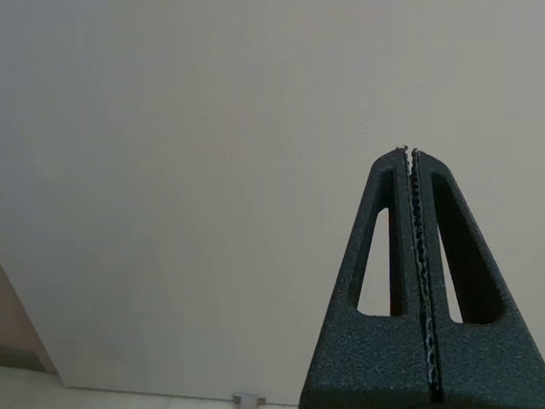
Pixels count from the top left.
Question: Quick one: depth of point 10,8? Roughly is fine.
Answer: 53 cm

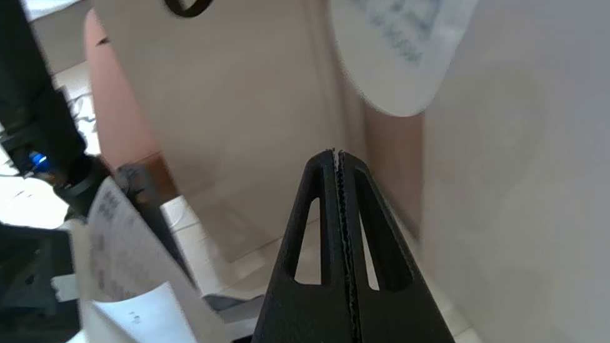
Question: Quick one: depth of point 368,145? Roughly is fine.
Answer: 113 cm

